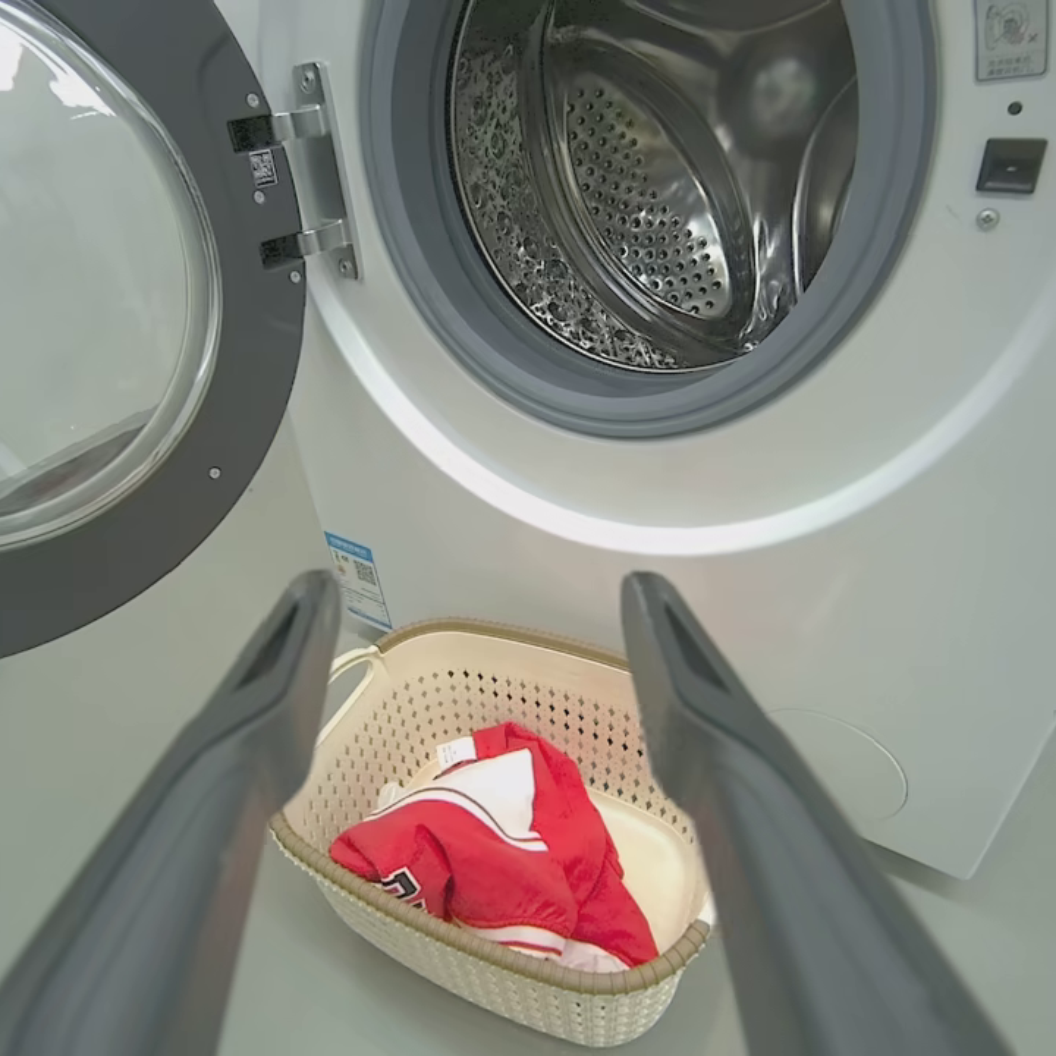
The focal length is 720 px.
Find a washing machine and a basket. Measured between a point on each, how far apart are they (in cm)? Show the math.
Washing machine: pixel (735, 291), depth: about 73.0 cm
Basket: pixel (461, 676), depth: about 58.1 cm
Offset across the image: about 45.6 cm
Depth offset = 73.0 - 58.1 = 14.9 cm
Total distance = sqrt(offset across the image^2 + depth offset^2) = sqrt(45.6^2 + 14.9^2) = 48.0 cm
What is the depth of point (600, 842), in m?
0.498
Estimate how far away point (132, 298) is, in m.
0.412
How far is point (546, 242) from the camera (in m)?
0.741
